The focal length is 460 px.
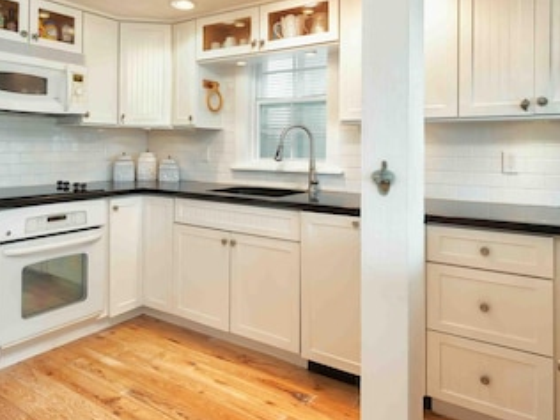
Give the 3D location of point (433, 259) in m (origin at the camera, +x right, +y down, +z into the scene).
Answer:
(0.65, 0.20, 2.15)

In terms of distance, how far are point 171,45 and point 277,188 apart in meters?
1.32

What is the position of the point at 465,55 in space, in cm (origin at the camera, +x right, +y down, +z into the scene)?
(88, -76, 226)

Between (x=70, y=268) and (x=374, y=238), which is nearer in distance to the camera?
(x=374, y=238)

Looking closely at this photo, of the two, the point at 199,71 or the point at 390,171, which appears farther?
the point at 199,71

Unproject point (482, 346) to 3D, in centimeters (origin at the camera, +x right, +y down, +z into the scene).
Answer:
(82, 54, 212)

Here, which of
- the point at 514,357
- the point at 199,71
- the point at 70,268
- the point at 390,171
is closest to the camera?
the point at 390,171

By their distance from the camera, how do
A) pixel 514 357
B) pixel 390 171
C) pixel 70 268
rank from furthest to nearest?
pixel 70 268 → pixel 514 357 → pixel 390 171

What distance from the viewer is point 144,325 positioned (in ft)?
10.1

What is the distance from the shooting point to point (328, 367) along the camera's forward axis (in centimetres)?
255

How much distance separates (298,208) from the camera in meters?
2.43

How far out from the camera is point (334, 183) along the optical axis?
2971 mm

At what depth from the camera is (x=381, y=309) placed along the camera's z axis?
4.49 ft

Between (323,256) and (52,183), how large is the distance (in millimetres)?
1919

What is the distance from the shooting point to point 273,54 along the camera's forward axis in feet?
9.16

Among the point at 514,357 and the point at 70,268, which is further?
the point at 70,268

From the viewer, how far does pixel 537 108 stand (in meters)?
2.15

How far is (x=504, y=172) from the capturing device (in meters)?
2.45

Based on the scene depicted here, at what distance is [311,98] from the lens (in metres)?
3.05

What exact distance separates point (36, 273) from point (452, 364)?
2.09m

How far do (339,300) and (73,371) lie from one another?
56.4 inches

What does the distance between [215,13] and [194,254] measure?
164 centimetres

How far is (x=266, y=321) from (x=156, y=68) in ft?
6.23
